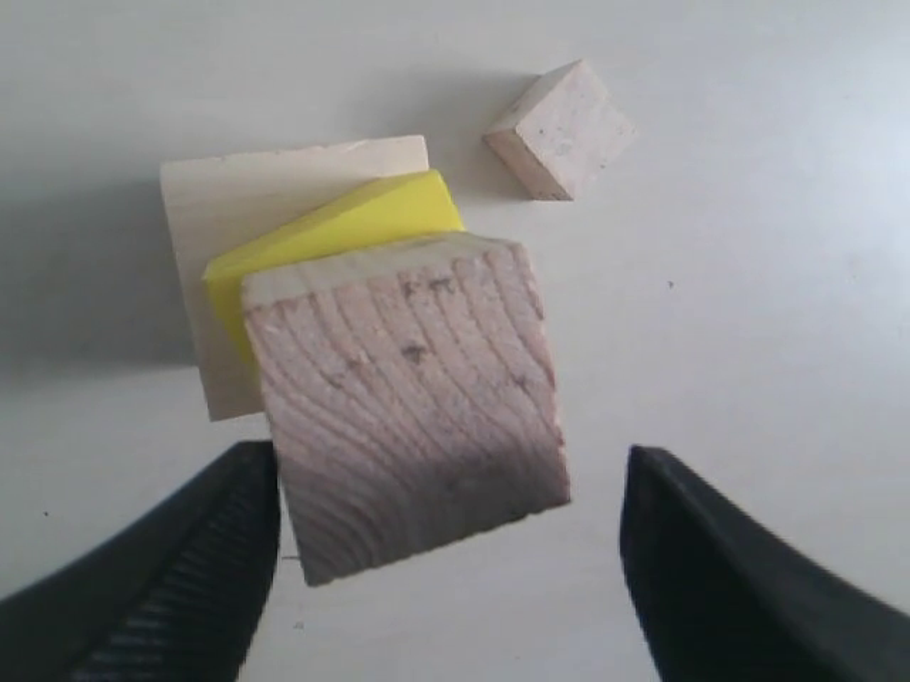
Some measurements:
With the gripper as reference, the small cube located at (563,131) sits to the right.
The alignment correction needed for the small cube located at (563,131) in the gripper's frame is 0.04 m right and 0.04 m up.
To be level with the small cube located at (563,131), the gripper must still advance 0.18 m.
